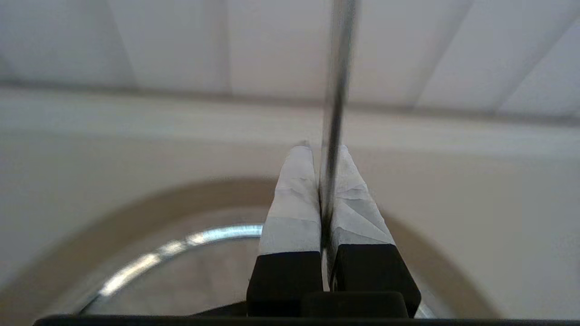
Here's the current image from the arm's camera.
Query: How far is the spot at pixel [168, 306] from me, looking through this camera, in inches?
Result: The distance from the camera to the spot at pixel [168, 306] is 7.0 in.
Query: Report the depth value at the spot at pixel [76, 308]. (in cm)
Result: From the lens, the spot at pixel [76, 308] is about 16.6 cm away.
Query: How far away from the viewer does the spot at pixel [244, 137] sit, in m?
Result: The estimated depth of the spot at pixel [244, 137] from the camera is 0.258 m.
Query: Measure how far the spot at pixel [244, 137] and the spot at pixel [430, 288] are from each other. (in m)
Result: The vector from the spot at pixel [244, 137] to the spot at pixel [430, 288] has a length of 0.184 m.
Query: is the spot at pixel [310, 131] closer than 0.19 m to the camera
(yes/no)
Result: No.
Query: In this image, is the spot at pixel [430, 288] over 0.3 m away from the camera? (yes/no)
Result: No.
